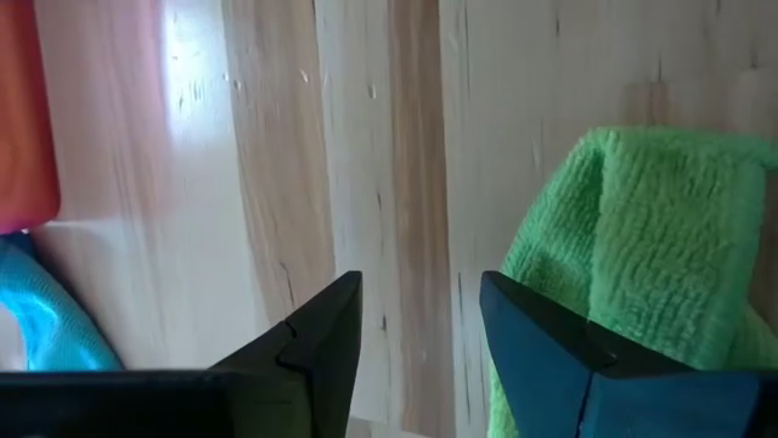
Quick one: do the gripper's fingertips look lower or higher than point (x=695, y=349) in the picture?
Higher.

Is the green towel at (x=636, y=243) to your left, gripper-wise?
No.

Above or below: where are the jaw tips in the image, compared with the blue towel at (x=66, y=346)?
Above.

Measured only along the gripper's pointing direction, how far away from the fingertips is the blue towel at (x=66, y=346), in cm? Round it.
About 9 cm.

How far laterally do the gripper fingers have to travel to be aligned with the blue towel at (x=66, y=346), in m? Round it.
0.20 m left.

